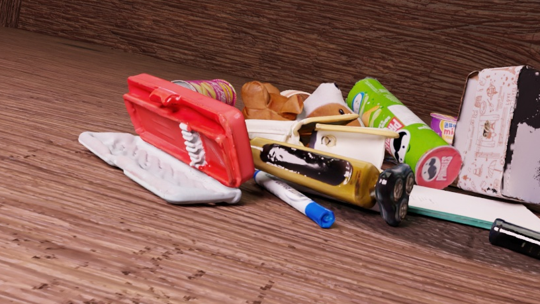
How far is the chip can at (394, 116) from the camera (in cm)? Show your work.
Edges: (349, 90), (453, 181)
True size parallel to the image plane ≈ 20.3 cm
Size in pixels = sqrt((453 - 349)^2 + (181 - 90)^2) = 138 px
Focal length ≈ 610 px
Distance = focal length * true size / size in pixels = 610 * 20.3 / 138 = 89.7 cm
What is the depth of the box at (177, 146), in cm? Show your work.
Edges: (123, 95), (253, 174)
True size parallel to the image plane ≈ 14.6 cm
Size in pixels = sqrt((253 - 123)^2 + (174 - 95)^2) = 152 px
Distance = focal length * true size / size in pixels = 610 * 14.6 / 152 = 58.6 cm
